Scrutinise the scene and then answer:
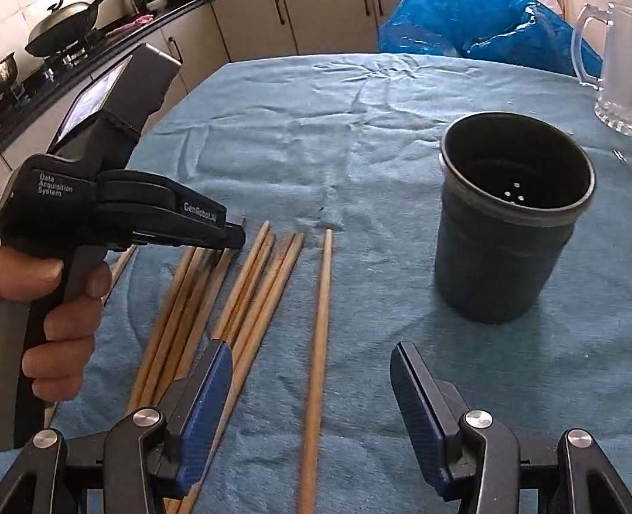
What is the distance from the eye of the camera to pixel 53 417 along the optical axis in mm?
201

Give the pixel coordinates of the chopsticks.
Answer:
(269,285)

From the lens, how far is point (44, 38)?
81.6 centimetres

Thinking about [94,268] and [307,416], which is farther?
[307,416]

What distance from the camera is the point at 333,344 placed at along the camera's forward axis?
214 millimetres

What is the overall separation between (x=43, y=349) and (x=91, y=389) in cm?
11.3

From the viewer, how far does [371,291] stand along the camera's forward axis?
0.232 metres

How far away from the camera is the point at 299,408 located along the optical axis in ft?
0.629

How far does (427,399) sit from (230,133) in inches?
15.03

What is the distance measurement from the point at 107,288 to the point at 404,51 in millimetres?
679

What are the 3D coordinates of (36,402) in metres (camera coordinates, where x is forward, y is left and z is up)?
(0.121, 0.131, -0.069)

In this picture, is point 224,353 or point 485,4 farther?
point 485,4

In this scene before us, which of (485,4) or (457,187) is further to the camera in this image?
(485,4)

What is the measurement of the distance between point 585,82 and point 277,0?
4.419 feet

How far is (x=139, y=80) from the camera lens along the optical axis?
0.149 meters

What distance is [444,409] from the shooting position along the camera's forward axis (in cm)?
8.3

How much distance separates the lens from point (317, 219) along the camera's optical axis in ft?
0.923

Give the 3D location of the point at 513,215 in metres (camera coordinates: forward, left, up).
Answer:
(0.131, -0.081, 0.017)

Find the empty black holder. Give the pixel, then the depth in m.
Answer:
(516, 224), 0.134 m
